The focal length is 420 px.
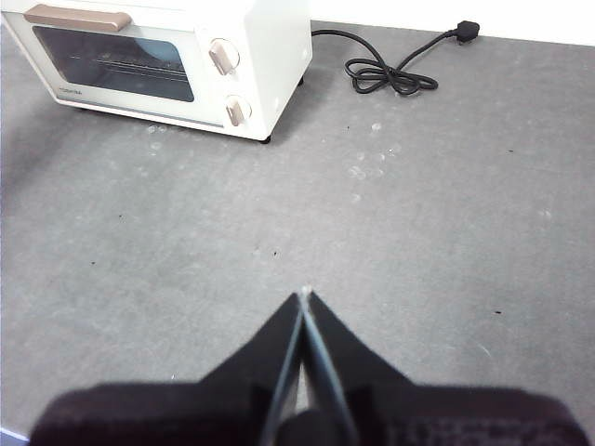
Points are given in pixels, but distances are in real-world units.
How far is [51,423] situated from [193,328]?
41.2cm

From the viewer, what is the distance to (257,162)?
1.931ft

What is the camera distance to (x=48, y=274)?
49.8cm

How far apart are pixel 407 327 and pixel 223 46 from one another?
36.3 centimetres

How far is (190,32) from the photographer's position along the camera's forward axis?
471mm

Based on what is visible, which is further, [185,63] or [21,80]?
[21,80]

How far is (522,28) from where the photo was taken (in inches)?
27.72

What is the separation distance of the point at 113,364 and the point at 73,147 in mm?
361

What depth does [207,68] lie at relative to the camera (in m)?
0.50

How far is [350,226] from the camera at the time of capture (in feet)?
1.68

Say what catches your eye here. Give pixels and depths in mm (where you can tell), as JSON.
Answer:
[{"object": "oven", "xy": [168, 60], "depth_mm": 519}, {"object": "cord", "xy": [395, 70]}]

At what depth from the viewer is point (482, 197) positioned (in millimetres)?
522

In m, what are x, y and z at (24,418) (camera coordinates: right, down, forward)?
(-0.269, 0.189, 0.400)

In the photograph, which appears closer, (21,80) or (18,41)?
(18,41)

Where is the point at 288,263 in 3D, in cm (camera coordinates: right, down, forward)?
(-1.9, 4.9, 48.6)

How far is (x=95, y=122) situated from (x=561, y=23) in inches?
30.06

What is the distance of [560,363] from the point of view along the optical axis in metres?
0.40
